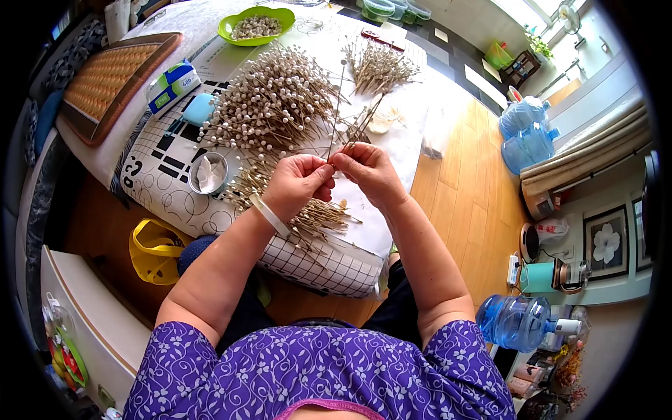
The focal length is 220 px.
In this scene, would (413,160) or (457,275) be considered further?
(413,160)

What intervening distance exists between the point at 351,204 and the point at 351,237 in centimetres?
6.3

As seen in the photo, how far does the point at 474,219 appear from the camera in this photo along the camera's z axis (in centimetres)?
93.3

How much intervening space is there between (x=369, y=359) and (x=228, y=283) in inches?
7.89

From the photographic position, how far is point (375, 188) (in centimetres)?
28.6

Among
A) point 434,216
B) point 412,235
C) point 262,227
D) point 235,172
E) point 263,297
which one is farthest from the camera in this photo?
point 434,216

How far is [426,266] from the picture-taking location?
0.929 ft

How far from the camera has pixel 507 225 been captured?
0.982 metres

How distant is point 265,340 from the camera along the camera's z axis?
0.732 feet

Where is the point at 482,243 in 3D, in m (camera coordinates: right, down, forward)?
(0.784, 0.190, 0.907)

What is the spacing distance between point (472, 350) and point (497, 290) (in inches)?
42.61

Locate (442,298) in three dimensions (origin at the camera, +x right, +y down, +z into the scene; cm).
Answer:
(16.6, 13.7, 26.9)

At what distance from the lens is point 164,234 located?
543mm

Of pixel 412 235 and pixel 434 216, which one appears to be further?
pixel 434 216

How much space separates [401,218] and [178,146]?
18.57 inches

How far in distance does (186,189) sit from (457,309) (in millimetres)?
523

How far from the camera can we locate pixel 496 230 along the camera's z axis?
95.3 cm

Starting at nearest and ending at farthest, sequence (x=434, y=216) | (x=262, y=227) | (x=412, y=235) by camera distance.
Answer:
(x=262, y=227)
(x=412, y=235)
(x=434, y=216)

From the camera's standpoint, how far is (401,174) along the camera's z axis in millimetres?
463

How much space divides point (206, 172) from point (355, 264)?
0.330 m

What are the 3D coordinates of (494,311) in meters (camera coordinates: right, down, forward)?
(0.779, 0.502, 0.720)

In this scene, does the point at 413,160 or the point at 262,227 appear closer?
the point at 262,227

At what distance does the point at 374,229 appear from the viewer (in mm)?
414
